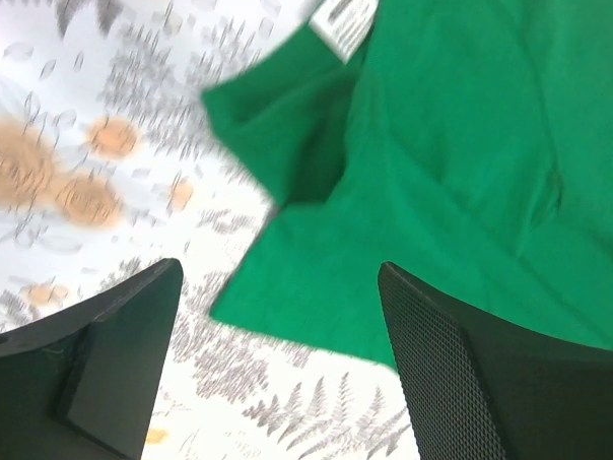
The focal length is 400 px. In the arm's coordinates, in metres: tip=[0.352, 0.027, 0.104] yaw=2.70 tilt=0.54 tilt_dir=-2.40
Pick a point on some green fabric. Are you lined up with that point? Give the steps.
Green fabric: at (447, 155)
Spot straight below the gripper: (244, 194)
Error right in the picture ≈ 0.121 m
Error up in the picture ≈ 0.020 m
Picture right, in the arm's axes = (cos(yaw), sin(yaw)) = (cos(2.70), sin(2.70)) = (-0.904, 0.427)
Picture up, in the arm's axes = (-sin(yaw), cos(yaw)) = (-0.427, -0.904)
Move = error right * picture right + error up * picture up = 0.121 * (-0.904, 0.427) + 0.020 * (-0.427, -0.904) = (-0.118, 0.034) m
Goal = tip + move = (0.352, 0.027) + (-0.118, 0.034) = (0.234, 0.061) m
Distance to move = sqrt((-0.118)^2 + 0.034^2) = 0.123 m
Lined up (within 0.02 m)? 0.123 >= 0.02, so no
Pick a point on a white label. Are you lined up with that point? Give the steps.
White label: at (343, 19)
Spot straight below the gripper: (244, 194)
Error right in the picture ≈ 0.050 m
Error up in the picture ≈ 0.091 m
Picture right, in the arm's axes = (cos(yaw), sin(yaw)) = (cos(2.70), sin(2.70)) = (-0.904, 0.427)
Picture up, in the arm's axes = (-sin(yaw), cos(yaw)) = (-0.427, -0.904)
Move = error right * picture right + error up * picture up = 0.050 * (-0.904, 0.427) + 0.091 * (-0.427, -0.904) = (-0.084, -0.061) m
Goal = tip + move = (0.352, 0.027) + (-0.084, -0.061) = (0.268, -0.034) m
Distance to move = sqrt((-0.084)^2 + (-0.061)^2) = 0.104 m
Lined up (within 0.02 m)? 0.104 >= 0.02, so no
